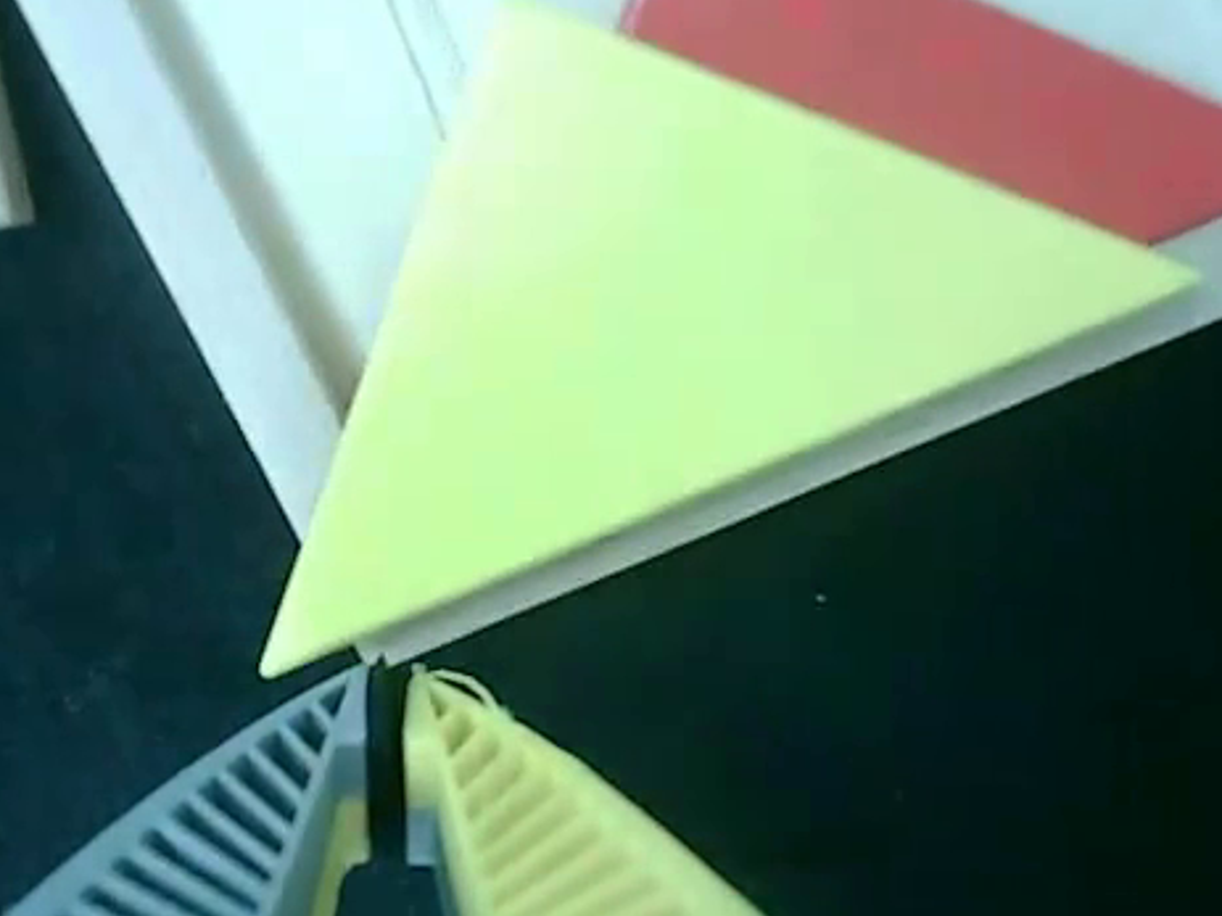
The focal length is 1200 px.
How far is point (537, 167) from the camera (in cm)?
11.0
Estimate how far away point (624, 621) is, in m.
0.136
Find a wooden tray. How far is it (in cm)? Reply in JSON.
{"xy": [196, 249], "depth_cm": 12.0}
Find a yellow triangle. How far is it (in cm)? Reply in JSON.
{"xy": [684, 352], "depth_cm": 11.4}
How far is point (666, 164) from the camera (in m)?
0.110
